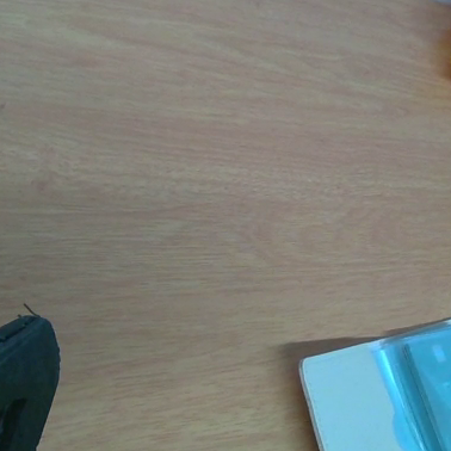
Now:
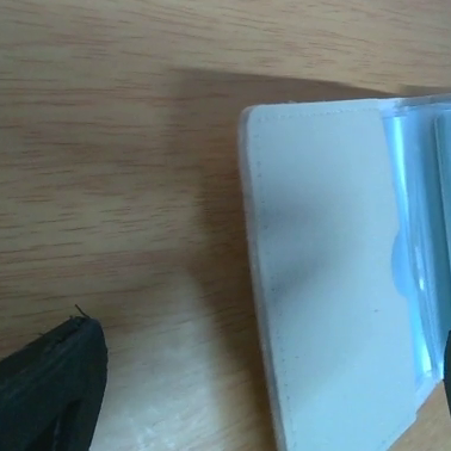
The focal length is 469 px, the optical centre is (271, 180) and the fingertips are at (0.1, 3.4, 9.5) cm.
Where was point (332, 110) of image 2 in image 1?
[342, 353]
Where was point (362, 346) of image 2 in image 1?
out of view
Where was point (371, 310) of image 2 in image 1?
out of view
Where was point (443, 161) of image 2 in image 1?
[414, 370]
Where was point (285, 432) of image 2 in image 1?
out of view
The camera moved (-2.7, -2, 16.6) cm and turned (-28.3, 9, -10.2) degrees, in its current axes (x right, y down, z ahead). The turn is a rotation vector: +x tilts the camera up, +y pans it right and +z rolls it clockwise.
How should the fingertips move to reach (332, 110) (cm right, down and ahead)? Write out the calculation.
Match in image 1: (342, 353)
Lens distortion: small
Without the rotation = (342, 353) rotated by (28.3, -9, 10.2) degrees = (255, 117)
Shift in x = 255 - 332 = -77 px
Pixels from centre = 255 - 271 = -16 px
Depth = (focal length × move right - pixels from centre × move ahead) / shift = (469 × (-2.7) - (-16) × 16.6) / (-77) = (-1266.3 - (-265.6)) / (-77) = -1000.7 / (-77) = 13.0 cm
Right of the camera = (x - centre x) × depth / focal length = (332 - 271) × 13.0 / 469 = 1.7 cm
Down from the camera = (y - centre y) × depth / focal length = (110 - 180) × 13.0 / 469 = -1.9 cm
Offset = (right, down, depth) - fingertips = (1.7, -1.9, 13.0) - (0.1, 3.4, 9.5) = (1.6, -5.3, 3.5) cm
Would the fingertips close on that exact spot? no
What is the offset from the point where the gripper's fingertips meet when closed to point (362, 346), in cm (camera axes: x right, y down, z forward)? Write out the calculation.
Match in image 1: out of view, so can't triangulate
Estimated depth ≈ 13.2 cm
Right of the camera = (x - centre x) × depth / focal length = (362 - 271) × 13.2 / 469 = 2.6 cm
Down from the camera = (y - centre y) × depth / focal length = (346 - 180) × 13.2 / 469 = 4.7 cm
Offset = (right, down, depth) - fingertips = (2.6, 4.7, 13.2) - (0.1, 3.4, 9.5) = (2.5, 1.3, 3.7) cm
Would the fingertips close on that exact spot? no
